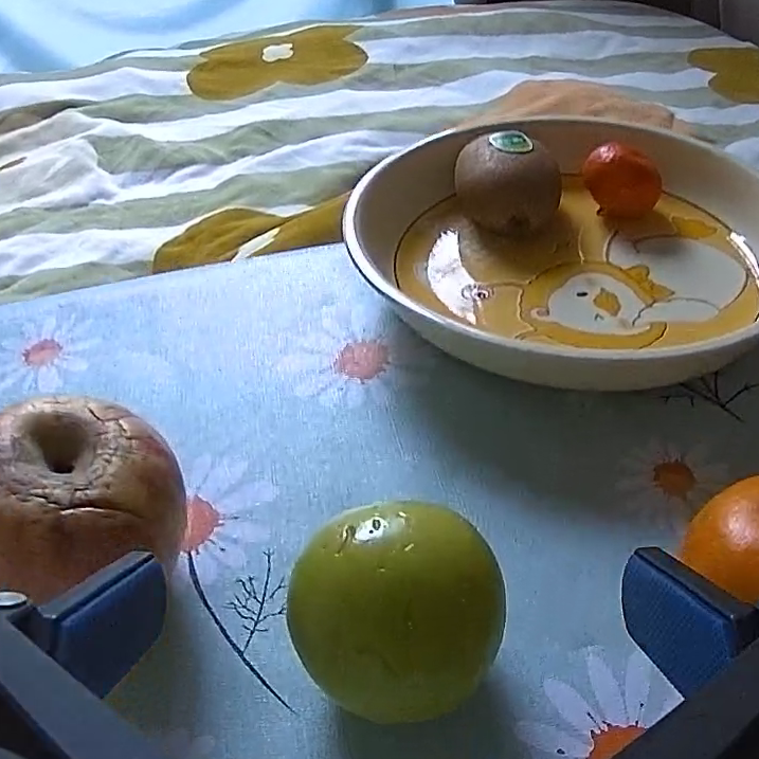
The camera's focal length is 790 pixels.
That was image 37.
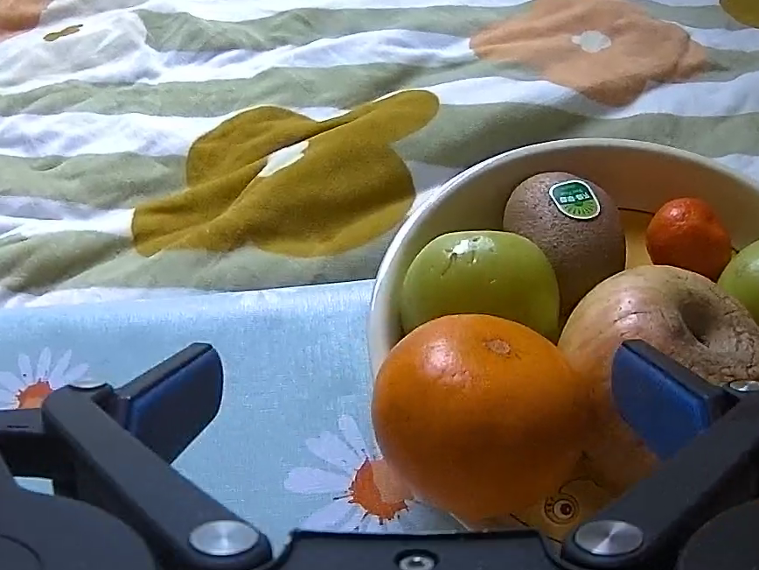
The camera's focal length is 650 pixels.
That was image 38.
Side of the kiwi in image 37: right.
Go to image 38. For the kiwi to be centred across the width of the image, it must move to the left.
